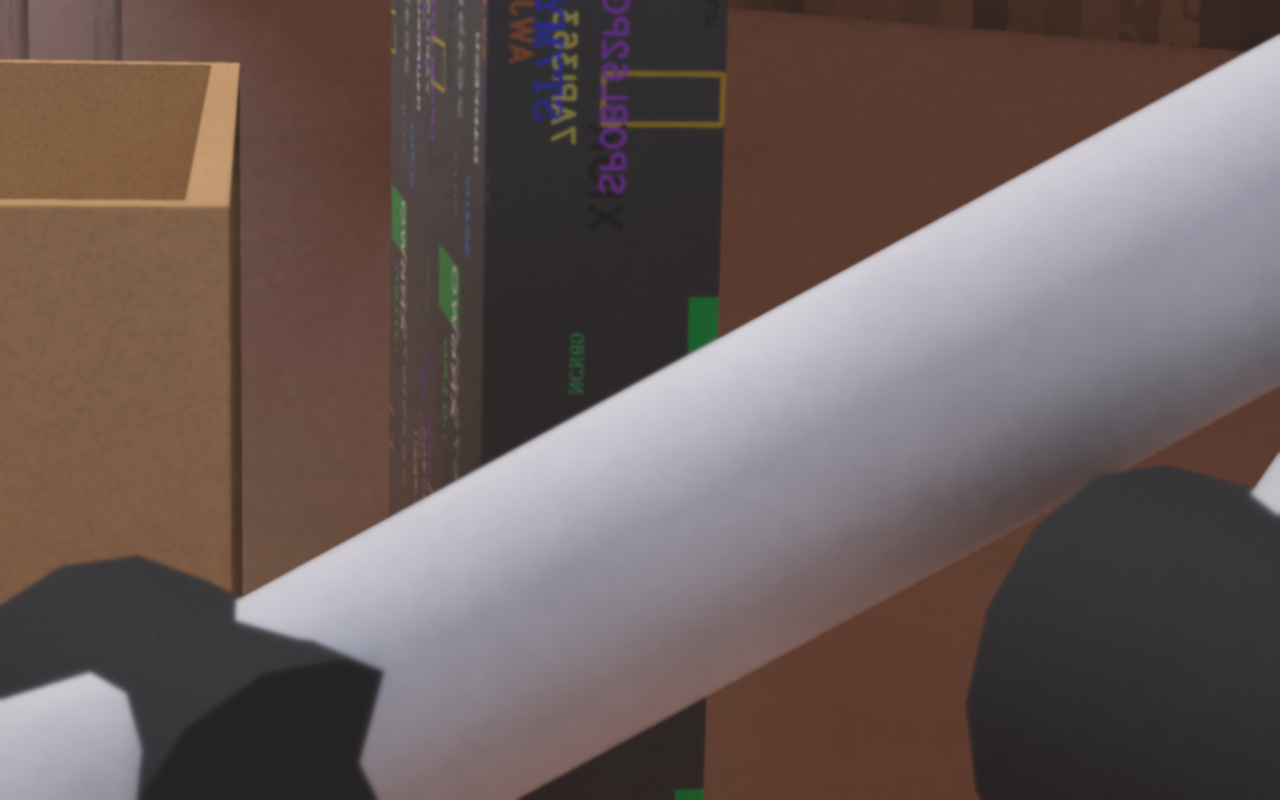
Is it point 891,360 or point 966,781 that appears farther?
point 966,781

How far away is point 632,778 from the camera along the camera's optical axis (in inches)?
23.10

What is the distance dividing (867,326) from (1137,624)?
0.06 m

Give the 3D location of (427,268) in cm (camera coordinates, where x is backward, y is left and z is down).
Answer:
(-65.7, 5.2, -3.2)

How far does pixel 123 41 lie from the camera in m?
3.64

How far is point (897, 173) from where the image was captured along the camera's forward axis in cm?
238.9

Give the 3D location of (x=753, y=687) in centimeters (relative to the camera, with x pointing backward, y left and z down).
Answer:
(-92.6, -3.9, 9.9)

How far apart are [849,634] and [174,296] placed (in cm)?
55.1

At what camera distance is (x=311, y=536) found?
1109 mm

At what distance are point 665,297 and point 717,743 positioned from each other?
33.0 cm

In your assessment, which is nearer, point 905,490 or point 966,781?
point 905,490

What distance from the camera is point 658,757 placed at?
587 mm

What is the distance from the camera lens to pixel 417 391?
0.68 metres

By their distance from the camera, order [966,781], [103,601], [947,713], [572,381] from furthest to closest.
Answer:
[947,713] > [966,781] > [572,381] > [103,601]

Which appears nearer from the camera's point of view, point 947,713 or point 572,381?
point 572,381

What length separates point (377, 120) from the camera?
2.72 metres

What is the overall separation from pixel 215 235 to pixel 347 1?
166.21 inches

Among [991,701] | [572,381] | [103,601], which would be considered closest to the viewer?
[991,701]

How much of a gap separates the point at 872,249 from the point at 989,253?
62.25 inches

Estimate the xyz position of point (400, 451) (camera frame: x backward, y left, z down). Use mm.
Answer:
(-726, 65, 14)

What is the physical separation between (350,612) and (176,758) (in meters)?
0.03

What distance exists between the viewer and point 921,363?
0.36m

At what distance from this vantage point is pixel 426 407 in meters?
0.66
